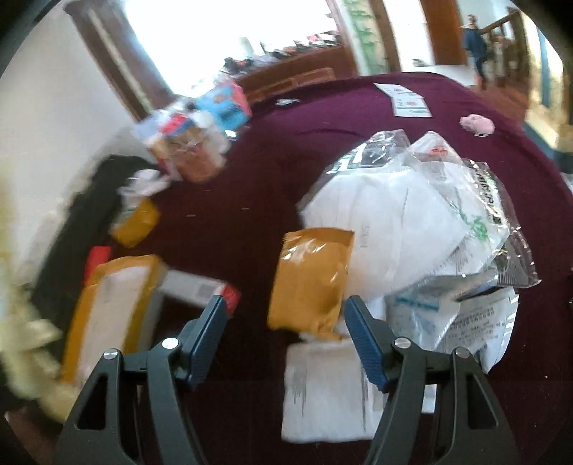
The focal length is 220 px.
Prompt: distance the glossy mustard-yellow soft packet at <312, 279> and pixel <176, 218>
Measure in centimetres.
Response: Roughly 29.8 centimetres.

Prompt: Depth of pixel <152, 288> from the viewer (centimetres)?
Response: Roughly 22.1 centimetres.

Prompt: Which lies at the greater depth: pixel <290, 255> or pixel <348, 144>?
Response: Pixel <348, 144>.

Prompt: Give me the direct distance from pixel <152, 288> to the flat white pouch at <326, 390>. Measure in centimetres.
Response: Roughly 21.4 centimetres.

